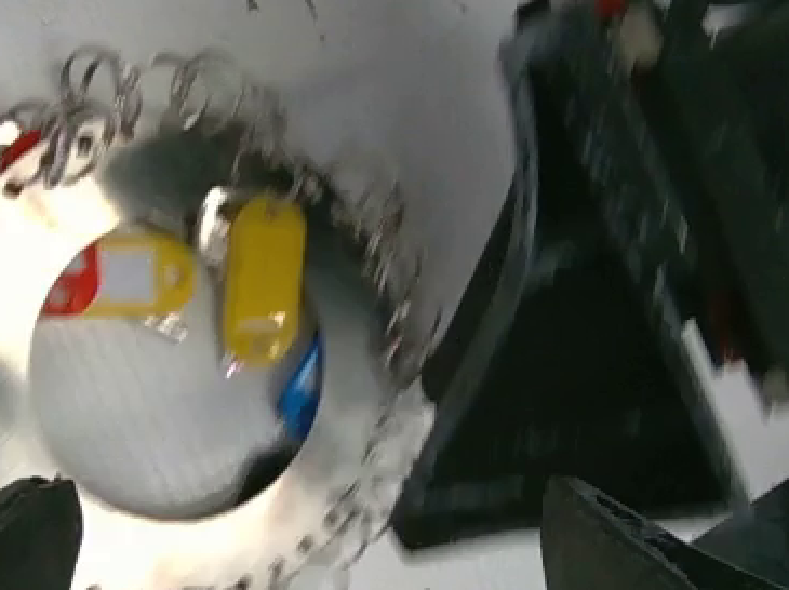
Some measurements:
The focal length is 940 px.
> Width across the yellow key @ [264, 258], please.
Approximately 23 millimetres
